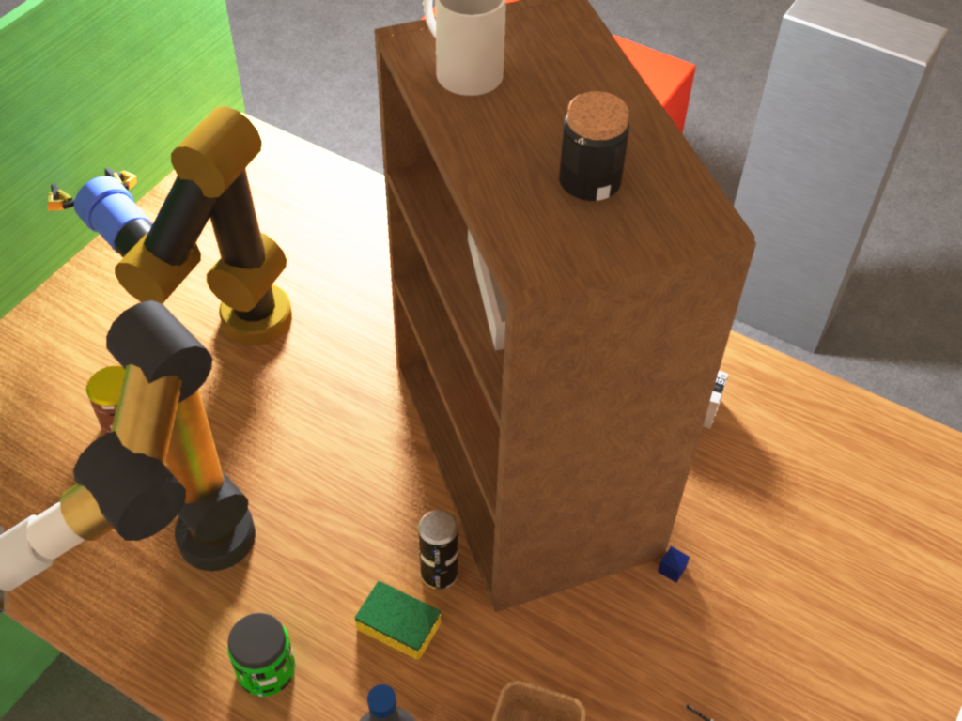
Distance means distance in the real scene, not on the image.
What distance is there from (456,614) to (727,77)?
8.863ft

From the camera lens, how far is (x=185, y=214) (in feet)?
5.404

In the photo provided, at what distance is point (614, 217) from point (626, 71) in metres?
0.238

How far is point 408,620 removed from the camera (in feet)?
5.041

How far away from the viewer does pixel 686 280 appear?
114.5 cm

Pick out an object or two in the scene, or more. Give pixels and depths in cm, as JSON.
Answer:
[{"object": "cube", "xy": [674, 564], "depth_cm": 160.1}, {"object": "can", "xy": [439, 548], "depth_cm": 151.0}]

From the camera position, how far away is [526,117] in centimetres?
125.3

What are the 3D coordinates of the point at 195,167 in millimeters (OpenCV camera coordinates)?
(-396, -268, 1591)

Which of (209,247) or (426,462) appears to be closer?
(426,462)

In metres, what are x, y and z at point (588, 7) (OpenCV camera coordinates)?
(0.130, -0.427, 1.382)

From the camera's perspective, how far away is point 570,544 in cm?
150.7

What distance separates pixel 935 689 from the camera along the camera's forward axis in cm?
152.6

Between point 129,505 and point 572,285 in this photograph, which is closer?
point 572,285

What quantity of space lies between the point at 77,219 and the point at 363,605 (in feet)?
2.890

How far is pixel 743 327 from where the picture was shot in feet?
10.240

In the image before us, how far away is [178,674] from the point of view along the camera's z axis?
152.1 centimetres

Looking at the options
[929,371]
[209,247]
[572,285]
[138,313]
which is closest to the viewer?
[572,285]

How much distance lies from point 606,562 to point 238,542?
20.31 inches
